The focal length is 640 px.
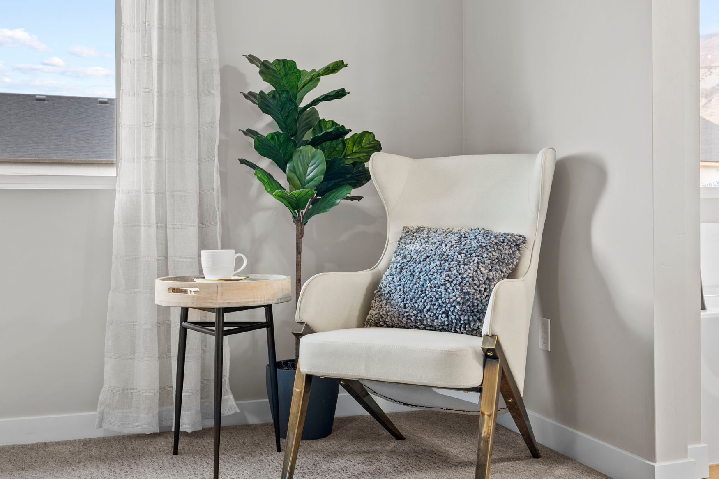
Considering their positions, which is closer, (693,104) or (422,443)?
(693,104)

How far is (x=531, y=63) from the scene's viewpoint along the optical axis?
7.78 ft

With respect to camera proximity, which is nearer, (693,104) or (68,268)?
(693,104)

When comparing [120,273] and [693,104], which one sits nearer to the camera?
[693,104]

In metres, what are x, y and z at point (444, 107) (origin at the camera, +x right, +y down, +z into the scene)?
(0.38, -0.59, 2.87)

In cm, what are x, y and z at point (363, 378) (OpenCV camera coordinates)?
(1, 38, 175)

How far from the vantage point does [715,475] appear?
190 centimetres

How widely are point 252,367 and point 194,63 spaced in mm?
1202

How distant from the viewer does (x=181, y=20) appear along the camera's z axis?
2386mm

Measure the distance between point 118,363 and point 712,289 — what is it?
2.46m

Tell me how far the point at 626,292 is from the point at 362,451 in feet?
3.32

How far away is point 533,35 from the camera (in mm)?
2361

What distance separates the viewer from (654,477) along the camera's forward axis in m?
1.75

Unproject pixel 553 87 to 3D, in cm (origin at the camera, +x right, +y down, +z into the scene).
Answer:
(68, -54, 224)

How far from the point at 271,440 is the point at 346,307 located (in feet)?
2.02

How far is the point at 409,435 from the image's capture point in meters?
2.37

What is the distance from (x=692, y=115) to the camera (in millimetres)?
1840

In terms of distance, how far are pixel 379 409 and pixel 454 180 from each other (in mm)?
872

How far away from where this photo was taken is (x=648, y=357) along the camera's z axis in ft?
5.88

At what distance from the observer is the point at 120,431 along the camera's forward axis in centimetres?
235

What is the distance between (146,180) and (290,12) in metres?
0.92
